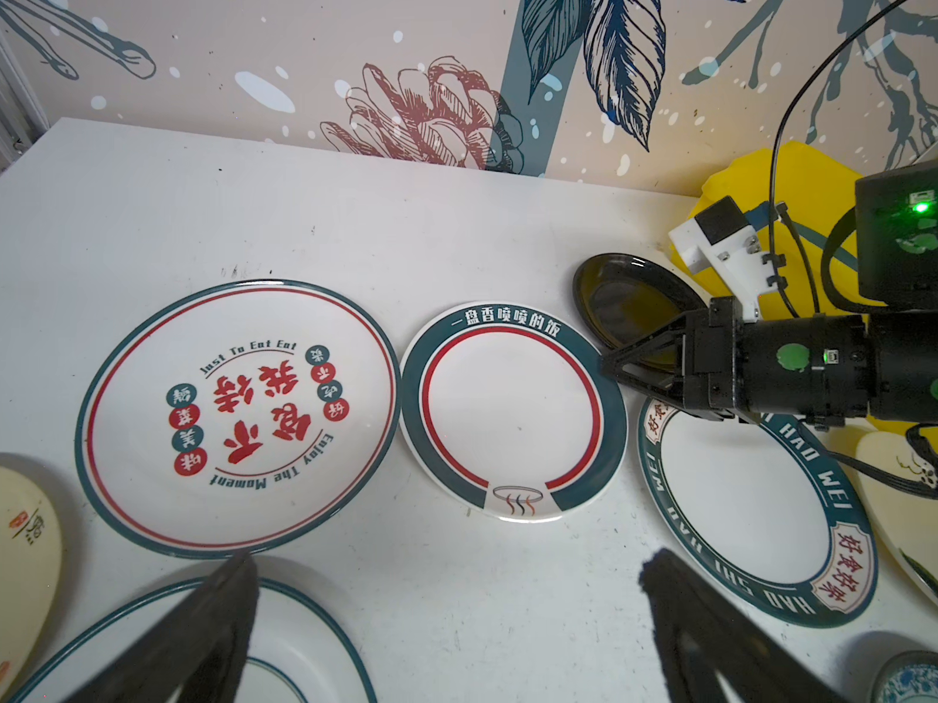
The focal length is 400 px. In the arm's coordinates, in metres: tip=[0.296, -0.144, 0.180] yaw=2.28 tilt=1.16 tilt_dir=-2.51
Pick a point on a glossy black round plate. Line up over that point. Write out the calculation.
Glossy black round plate: pixel (626, 297)
Going straight down, the gripper lands at: (391, 641)
Error right in the picture: about 0.225 m
Error up in the picture: about 0.280 m
Picture right, in the arm's axes = (cos(yaw), sin(yaw)) = (cos(2.28), sin(2.28)) = (-0.651, 0.759)
Picture up, in the arm's axes = (-sin(yaw), cos(yaw)) = (-0.759, -0.651)
Move = error right * picture right + error up * picture up = 0.225 * (-0.651, 0.759) + 0.280 * (-0.759, -0.651) = (-0.359, -0.012) m
New position = tip + move = (0.296, -0.144) + (-0.359, -0.012) = (-0.063, -0.156) m
Length of the move = sqrt((-0.359)^2 + (-0.012)^2) = 0.359 m
Lined up before moving (within 0.02 m)? 0.359 >= 0.02, so no
